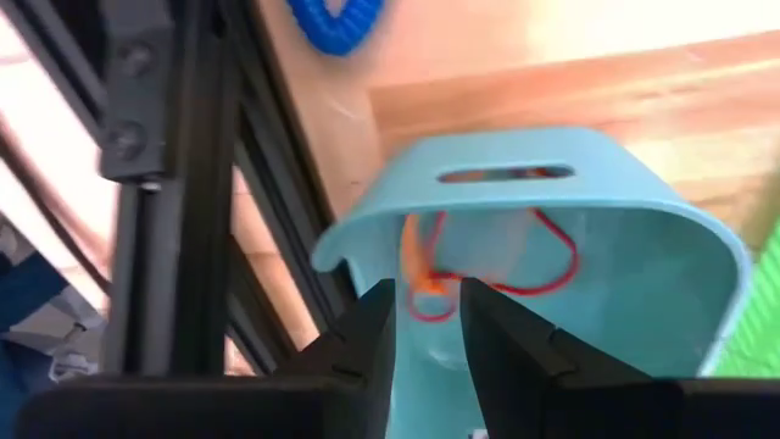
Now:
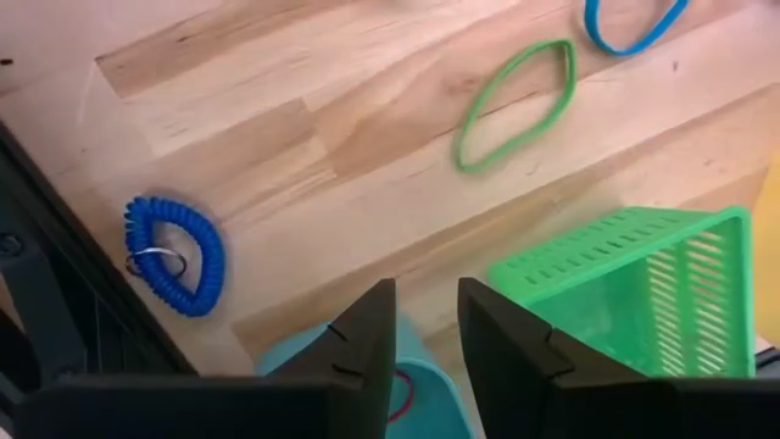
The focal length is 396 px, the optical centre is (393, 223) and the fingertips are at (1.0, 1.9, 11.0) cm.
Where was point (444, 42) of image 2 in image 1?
out of view
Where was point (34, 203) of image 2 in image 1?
out of view
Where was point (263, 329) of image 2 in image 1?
[408, 112]
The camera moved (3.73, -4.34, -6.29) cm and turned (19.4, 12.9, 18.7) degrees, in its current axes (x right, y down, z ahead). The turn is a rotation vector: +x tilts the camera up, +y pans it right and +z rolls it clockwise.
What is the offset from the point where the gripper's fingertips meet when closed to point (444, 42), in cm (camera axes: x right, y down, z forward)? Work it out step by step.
In image 1: out of view, so can't triangulate
Estimated depth ~ 17.7 cm
Right of the camera = (x - centre x) * depth / focal length = (444 - 393) * 17.7 / 396 = 2.3 cm
Down from the camera = (y - centre y) * depth / focal length = (42 - 223) * 17.7 / 396 = -8.1 cm
From the fingertips = (right, down, depth) - fingertips = (2.3, -8.1, 17.7) - (1.0, 1.9, 11.0) = (1.3, -10.0, 6.7) cm
Between the fingers? no
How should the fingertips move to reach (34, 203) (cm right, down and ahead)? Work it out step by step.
In image 1: out of view, so can't triangulate
Estimated depth ~ 16.3 cm
Right of the camera ~ -15.0 cm
Down from the camera ~ -0.8 cm
From the fingertips = (right, down, depth) - fingertips = (-15.0, -0.8, 16.3) - (1.0, 1.9, 11.0) = (-16.0, -2.7, 5.3) cm
Between the fingers? no
